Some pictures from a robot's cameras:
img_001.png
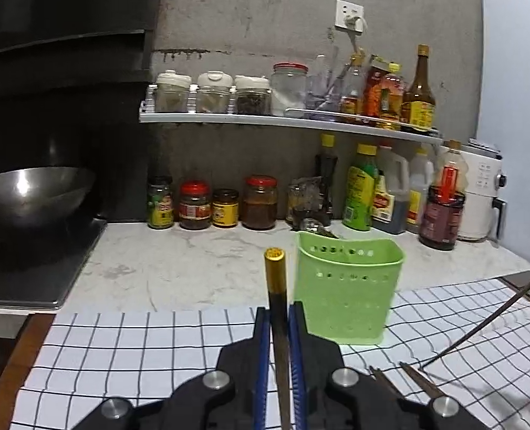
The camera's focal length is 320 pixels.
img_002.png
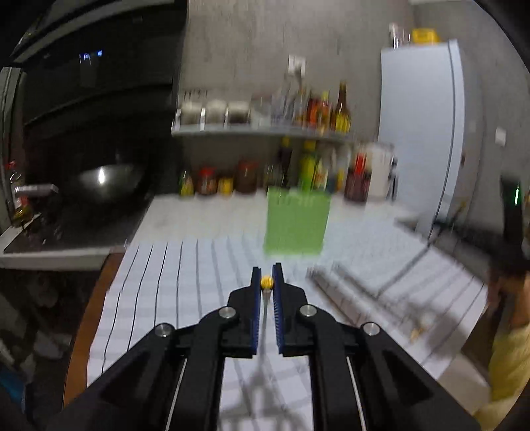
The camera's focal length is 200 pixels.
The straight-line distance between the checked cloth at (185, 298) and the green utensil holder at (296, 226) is 27 centimetres.
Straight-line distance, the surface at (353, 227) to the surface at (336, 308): 38 centimetres.
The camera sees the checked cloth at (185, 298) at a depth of 32 centimetres.
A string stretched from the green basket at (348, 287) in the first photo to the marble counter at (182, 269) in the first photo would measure 34 centimetres.
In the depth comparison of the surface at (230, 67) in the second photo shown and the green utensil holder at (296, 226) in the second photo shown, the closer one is the green utensil holder at (296, 226) in the second photo shown.
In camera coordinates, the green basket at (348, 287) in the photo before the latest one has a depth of 39 centimetres.
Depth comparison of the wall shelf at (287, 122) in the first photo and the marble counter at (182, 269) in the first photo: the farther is the wall shelf.
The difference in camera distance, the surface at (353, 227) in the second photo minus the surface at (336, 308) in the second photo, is 31 centimetres.
